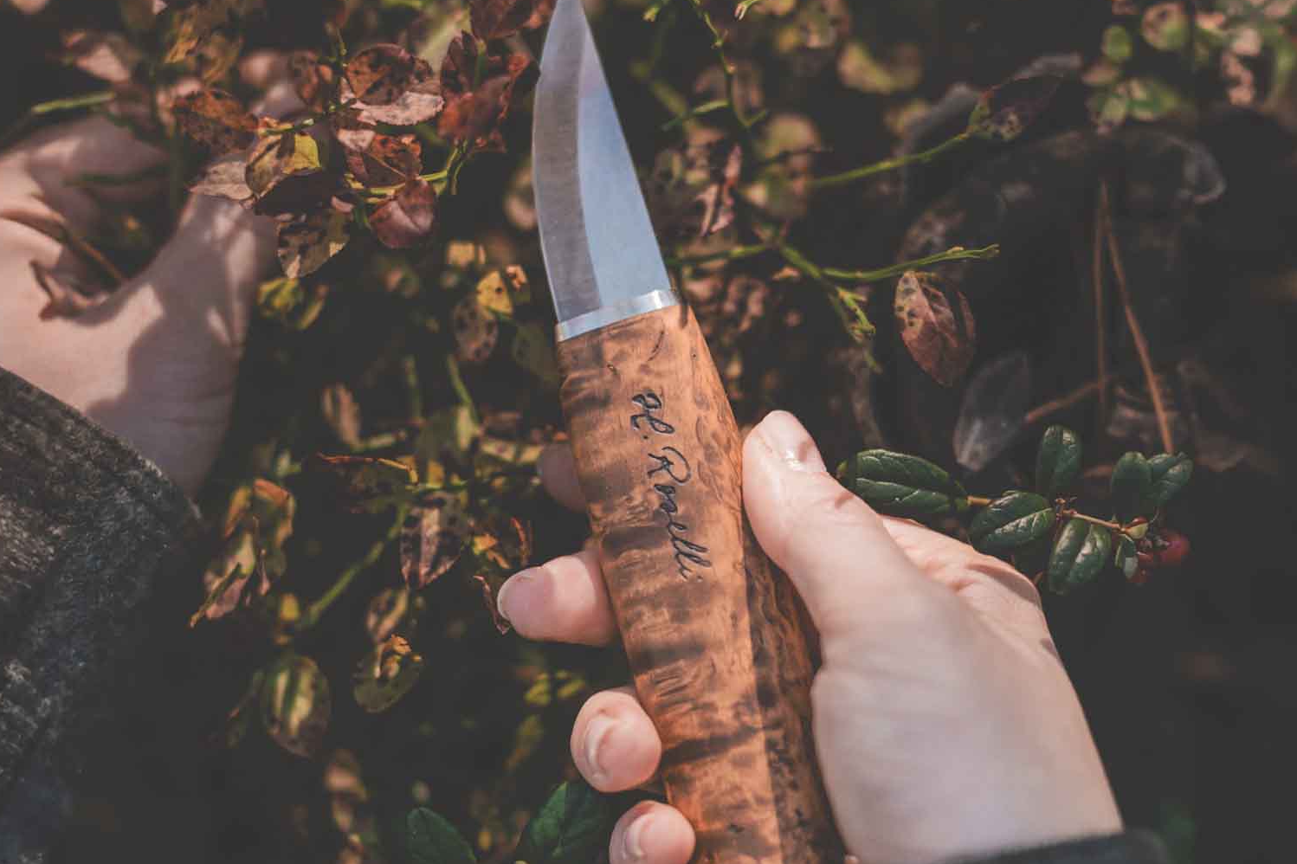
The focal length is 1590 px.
Prompt: How long is the twig at pixel x=1135, y=327 in reality, in centimetres? Just the number.
Response: 5.8

Prompt: How far should the jaws open to grab the twig at pixel x=1135, y=327, in centimetres? Just the number.
Response: 0.2

Prompt: How far away does the knife at pixel x=681, y=539 sit from the point where this was shot, in centimetres? Just the number.
Response: 28.8

Prompt: What distance separates the steel blade at pixel x=590, y=185 from the camera, in centimetres? Just the number.
Response: 30.1

